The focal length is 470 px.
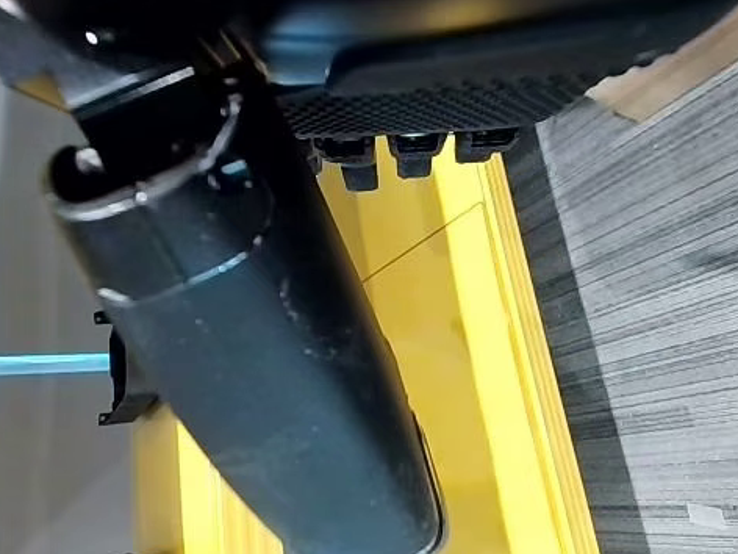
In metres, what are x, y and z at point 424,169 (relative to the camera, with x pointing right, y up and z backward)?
(0.017, 0.032, -0.143)

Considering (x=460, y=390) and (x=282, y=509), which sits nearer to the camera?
(x=282, y=509)

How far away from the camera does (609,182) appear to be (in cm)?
75.5

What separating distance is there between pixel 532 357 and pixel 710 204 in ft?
1.025

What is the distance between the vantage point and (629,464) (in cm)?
68.1

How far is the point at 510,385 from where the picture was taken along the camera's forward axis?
2.058 feet

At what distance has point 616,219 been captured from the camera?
73.8 cm

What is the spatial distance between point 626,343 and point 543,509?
0.943ft

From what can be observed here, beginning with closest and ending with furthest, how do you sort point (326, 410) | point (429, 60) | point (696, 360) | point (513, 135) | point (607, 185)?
1. point (429, 60)
2. point (326, 410)
3. point (513, 135)
4. point (696, 360)
5. point (607, 185)

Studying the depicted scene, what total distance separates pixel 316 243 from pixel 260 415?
30 millimetres

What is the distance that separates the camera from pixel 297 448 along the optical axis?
8.2 centimetres

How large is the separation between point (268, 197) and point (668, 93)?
0.751m

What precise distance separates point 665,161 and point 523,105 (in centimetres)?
75.0

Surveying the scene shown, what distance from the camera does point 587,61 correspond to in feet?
0.189

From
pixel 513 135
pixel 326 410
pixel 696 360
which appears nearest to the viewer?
pixel 326 410

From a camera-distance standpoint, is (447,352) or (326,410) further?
(447,352)

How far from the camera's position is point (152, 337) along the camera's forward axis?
6.7 centimetres

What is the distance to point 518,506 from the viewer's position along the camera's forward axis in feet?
1.964

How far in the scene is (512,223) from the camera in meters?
0.699

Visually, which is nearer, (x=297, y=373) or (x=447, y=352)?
(x=297, y=373)

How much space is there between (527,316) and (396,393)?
585mm

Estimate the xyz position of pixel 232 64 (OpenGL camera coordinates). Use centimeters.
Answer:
(-1.5, 2.4, -5.4)

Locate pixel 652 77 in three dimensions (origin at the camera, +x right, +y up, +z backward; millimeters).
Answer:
(359, 251, -612)
